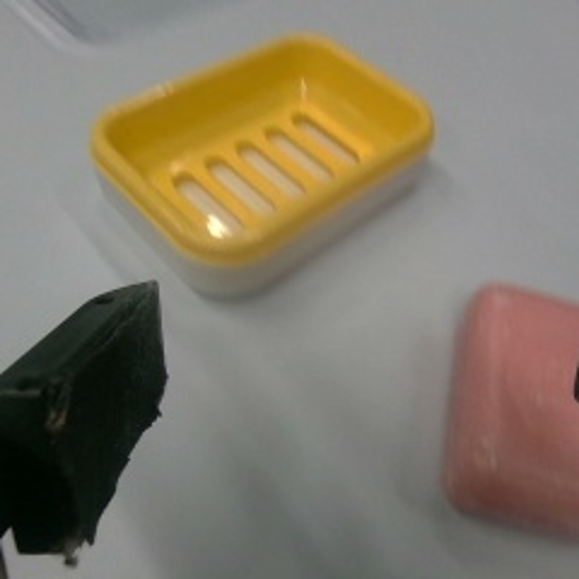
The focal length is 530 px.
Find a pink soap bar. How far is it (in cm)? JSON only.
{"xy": [536, 476], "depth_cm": 14.6}
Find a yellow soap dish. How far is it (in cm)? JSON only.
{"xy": [264, 150], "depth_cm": 24.0}
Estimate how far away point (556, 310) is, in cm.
18.1
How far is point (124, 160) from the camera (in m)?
0.195
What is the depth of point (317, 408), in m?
0.183
